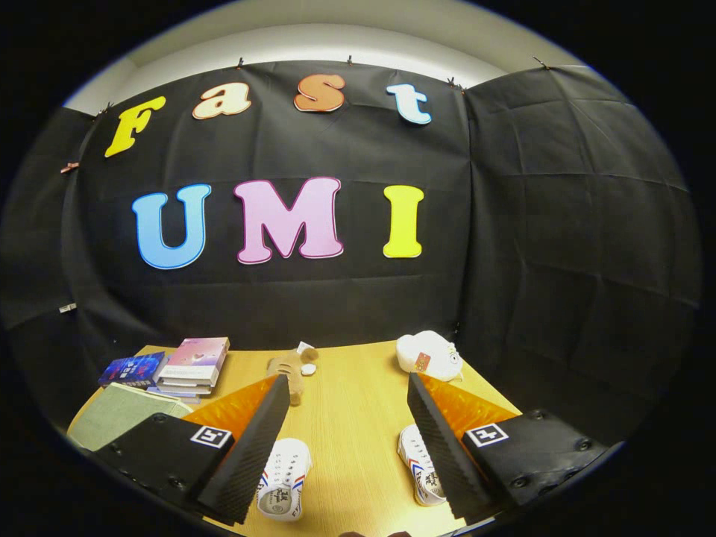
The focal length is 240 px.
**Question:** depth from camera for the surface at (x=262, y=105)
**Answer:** Approx. 702 mm.

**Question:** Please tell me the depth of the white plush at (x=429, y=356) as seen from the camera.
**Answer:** Approx. 515 mm.

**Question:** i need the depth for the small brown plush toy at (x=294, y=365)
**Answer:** Approx. 573 mm.

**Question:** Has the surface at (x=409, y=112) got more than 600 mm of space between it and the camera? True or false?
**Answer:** True.

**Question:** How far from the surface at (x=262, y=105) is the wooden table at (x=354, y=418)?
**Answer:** Approx. 1204 mm.

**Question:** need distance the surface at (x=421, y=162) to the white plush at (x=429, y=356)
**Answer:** Approx. 832 mm.

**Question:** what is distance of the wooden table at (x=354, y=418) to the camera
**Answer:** Approx. 435 mm.

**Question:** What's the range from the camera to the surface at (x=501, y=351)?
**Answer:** Approx. 838 mm.

